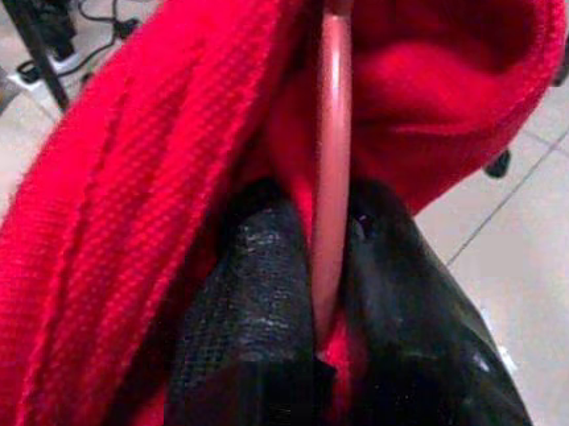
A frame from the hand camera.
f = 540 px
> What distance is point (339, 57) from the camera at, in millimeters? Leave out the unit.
74
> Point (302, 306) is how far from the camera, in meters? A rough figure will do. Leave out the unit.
0.06
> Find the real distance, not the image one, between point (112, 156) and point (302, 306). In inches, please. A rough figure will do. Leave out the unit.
1
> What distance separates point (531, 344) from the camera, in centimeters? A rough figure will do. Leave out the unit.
73
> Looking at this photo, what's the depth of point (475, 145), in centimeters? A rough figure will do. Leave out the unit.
9
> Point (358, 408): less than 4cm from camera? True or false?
false
